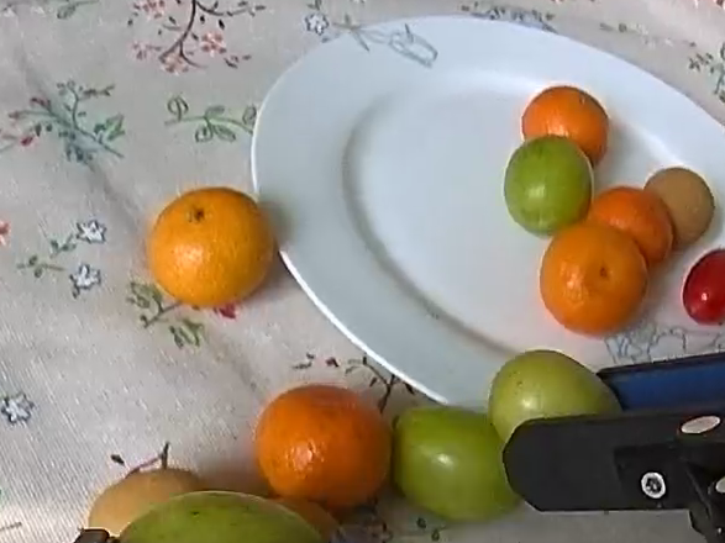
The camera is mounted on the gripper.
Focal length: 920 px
The orange at (211, 247) — how wide is it in reality in cm? A rough figure will do.
Answer: about 3 cm
So how far is the red tomato at (719, 285) from the orange at (211, 247) in cm? A rough figure will do.
Answer: about 16 cm
Which is at less depth: the white plate at (383, 146) or the orange at (211, 247)?
Answer: the orange
Depth estimate for the red tomato at (719, 285), please. Use cm. A rough figure will do.
Answer: about 26 cm
